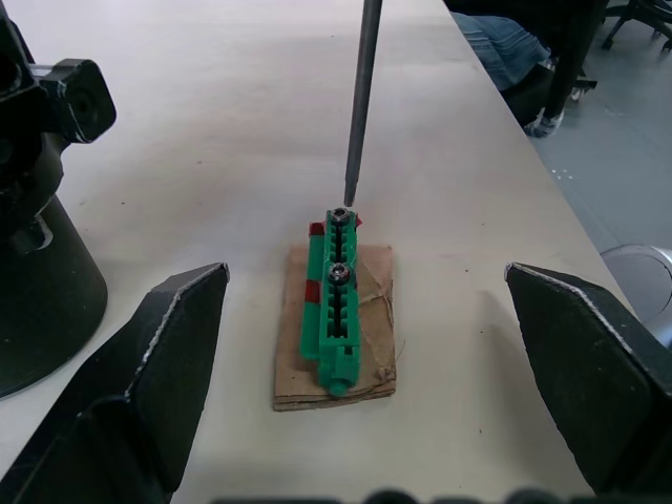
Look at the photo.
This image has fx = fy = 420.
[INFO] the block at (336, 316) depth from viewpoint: 95 mm
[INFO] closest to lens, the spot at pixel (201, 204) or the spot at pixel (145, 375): The spot at pixel (145, 375)
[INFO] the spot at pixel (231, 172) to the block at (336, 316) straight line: 85 mm
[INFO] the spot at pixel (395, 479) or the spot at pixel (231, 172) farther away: The spot at pixel (231, 172)
